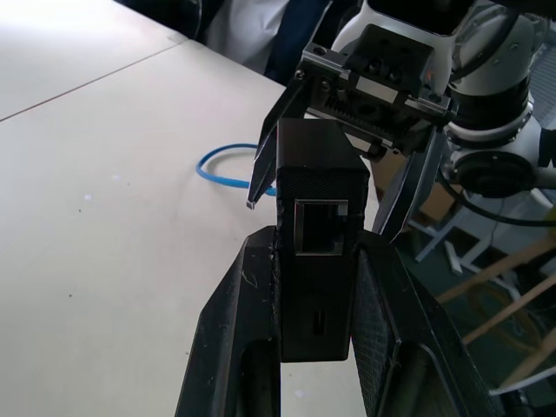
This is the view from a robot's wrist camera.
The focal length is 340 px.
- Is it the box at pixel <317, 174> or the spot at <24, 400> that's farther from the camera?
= spot at <24, 400>
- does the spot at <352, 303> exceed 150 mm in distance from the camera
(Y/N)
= N
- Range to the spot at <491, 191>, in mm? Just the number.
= 289
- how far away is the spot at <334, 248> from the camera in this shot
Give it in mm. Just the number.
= 83
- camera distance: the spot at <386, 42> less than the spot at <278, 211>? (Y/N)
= N
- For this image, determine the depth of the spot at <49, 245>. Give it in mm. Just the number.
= 220
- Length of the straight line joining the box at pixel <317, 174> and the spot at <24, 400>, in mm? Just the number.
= 177
